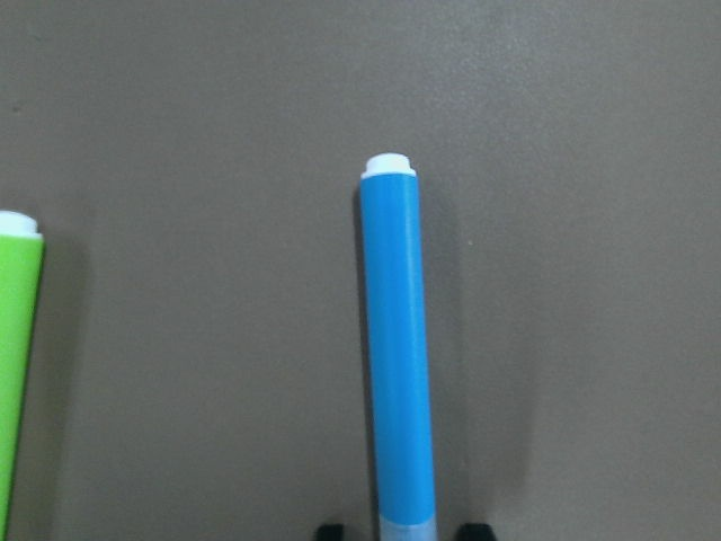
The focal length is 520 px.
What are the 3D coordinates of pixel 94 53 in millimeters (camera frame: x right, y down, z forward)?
(-74, -60, 144)

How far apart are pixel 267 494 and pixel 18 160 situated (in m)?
0.12

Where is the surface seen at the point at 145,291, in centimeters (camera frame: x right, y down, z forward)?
(-6.0, 0.6, 14.4)

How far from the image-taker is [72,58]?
5.66 inches

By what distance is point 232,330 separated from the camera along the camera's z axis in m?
0.14

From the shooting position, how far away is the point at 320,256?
5.77 inches

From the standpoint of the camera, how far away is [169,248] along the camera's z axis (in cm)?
14.5

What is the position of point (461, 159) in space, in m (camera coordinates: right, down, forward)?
(0.029, -0.031, 0.148)

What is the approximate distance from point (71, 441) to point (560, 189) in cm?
15.5

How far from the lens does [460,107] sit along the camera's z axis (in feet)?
0.49

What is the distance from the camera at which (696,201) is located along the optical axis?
0.495 ft

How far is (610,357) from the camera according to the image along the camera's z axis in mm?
150

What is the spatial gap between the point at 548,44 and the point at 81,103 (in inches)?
5.22

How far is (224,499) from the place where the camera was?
146 millimetres

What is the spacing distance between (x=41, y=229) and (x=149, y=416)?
6.0 centimetres

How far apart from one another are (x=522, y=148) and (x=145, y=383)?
125mm

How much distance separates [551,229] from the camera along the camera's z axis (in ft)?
0.49

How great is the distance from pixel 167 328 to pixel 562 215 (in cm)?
11.6
